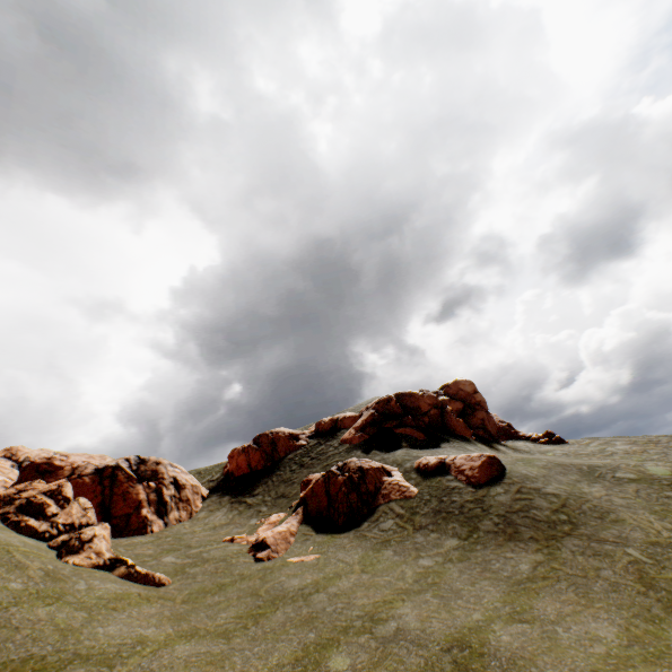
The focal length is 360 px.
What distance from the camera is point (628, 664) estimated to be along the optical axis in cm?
819

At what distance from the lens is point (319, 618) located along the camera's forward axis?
11427 millimetres

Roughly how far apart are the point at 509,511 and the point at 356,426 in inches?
610

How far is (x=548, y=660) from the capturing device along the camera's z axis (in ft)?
27.6

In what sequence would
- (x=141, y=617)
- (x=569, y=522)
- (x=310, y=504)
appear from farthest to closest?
(x=310, y=504) > (x=569, y=522) > (x=141, y=617)

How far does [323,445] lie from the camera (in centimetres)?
3163

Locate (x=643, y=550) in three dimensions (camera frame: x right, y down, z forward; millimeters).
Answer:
(11097, 7884, 13092)

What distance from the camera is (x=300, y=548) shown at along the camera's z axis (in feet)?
59.0

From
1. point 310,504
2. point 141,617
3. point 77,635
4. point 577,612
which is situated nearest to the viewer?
point 77,635

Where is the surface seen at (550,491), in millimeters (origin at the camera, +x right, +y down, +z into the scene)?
(10550, 7843, 17812)

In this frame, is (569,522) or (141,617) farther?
(569,522)

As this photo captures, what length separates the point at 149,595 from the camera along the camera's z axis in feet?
42.5

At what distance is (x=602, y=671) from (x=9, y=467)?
63.1 metres

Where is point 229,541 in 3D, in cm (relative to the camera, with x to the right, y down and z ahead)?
(-607, 1191, 2023)

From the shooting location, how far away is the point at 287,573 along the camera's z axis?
49.9 feet

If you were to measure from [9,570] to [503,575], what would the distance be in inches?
678

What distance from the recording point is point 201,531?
23.0 metres

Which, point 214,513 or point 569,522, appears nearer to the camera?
point 569,522

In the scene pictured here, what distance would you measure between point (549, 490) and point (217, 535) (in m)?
18.8

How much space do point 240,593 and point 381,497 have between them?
9.70 m

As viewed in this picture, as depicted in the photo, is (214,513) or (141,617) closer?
(141,617)

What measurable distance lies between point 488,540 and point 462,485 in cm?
449

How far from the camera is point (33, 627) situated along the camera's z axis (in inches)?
386
